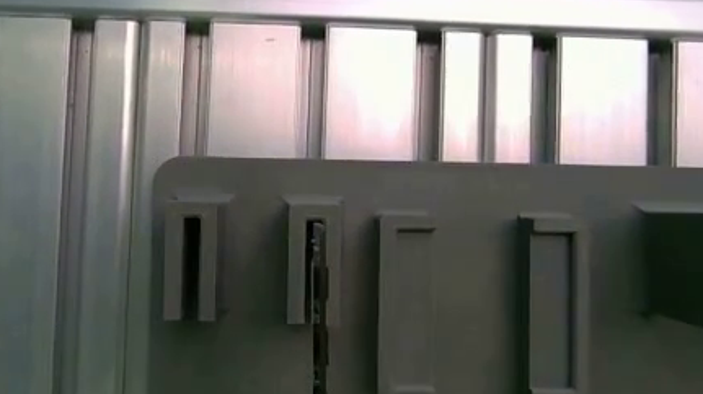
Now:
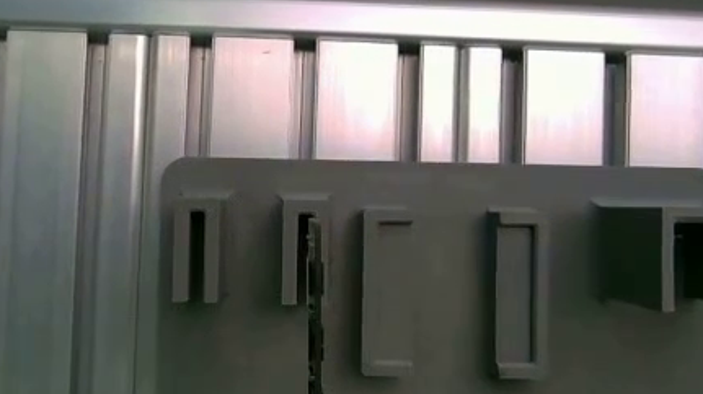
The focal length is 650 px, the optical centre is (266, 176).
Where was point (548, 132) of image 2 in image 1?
[585, 129]
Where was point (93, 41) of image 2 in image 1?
[78, 28]
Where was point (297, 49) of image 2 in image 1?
[305, 37]
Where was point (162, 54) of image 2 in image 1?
[154, 43]
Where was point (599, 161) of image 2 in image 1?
[643, 162]
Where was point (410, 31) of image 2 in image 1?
[430, 17]
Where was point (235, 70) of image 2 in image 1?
[236, 60]
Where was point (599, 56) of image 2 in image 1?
[642, 44]
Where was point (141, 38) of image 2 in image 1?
[131, 24]
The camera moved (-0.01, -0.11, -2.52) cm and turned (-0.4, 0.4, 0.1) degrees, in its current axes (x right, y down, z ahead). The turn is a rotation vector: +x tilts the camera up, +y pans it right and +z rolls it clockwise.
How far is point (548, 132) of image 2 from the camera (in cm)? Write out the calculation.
Same point in image 1: (585, 129)
Lens distortion: small
Corrected for the turn = (585, 129) rotated by (0.4, -0.4, -0.1) degrees = (579, 124)
Disparity in x = 579 − 548 = 31 px
Pixels from centre = 579 − 266 = 313 px
Depth = (focal length × move right − pixels from centre × move ahead) / disparity = (650 × (-0.01) − 313 × (-2.52)) / 31 = (-6.5 − (-788.76)) / 31 = 782.26 / 31 = 25.2 cm
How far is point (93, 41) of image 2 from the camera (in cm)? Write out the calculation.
Same point in image 1: (78, 28)
Lens distortion: small
Corrected for the turn = (78, 28) rotated by (0.4, -0.4, -0.1) degrees = (73, 23)
Disparity in x = 73 − 93 = -20 px
Pixels from centre = 73 − 266 = -193 px
Depth = (focal length × move right − pixels from centre × move ahead) / disparity = (650 × (-0.01) − (-193) × (-2.52)) / (-20) = (-6.5 − 486.36) / (-20) = -492.86 / (-20) = 24.6 cm
